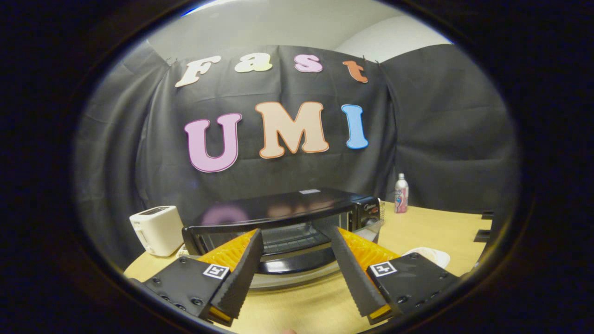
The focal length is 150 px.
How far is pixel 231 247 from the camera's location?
3.86 inches

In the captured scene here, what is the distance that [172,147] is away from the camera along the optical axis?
1.826 feet

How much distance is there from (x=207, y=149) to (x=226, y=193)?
257mm

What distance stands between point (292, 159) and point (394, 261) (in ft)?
2.240

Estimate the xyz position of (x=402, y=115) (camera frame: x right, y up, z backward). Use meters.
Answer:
(0.721, 0.465, -0.816)

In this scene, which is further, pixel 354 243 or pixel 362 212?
pixel 362 212

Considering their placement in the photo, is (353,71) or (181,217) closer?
(181,217)

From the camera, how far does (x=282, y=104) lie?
2.316 ft

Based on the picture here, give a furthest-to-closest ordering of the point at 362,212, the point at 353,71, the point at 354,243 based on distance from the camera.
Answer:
the point at 353,71 → the point at 362,212 → the point at 354,243

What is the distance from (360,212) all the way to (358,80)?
1.095 meters

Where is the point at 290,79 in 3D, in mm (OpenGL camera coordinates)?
(-51, 611, -706)

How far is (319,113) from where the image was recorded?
29.67 inches

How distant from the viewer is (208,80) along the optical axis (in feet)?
1.910

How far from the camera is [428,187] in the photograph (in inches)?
27.98

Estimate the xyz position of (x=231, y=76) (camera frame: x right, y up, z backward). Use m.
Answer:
(-0.381, 0.625, -0.618)

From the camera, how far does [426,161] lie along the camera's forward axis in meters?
0.713

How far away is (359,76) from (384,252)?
1244 millimetres

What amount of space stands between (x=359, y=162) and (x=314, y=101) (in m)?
0.478

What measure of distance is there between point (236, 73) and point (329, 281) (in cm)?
107.4

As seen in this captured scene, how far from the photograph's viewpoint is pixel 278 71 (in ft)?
2.237

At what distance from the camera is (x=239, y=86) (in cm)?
63.6

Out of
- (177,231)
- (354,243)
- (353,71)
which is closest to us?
(354,243)

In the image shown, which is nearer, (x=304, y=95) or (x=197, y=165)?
(x=197, y=165)
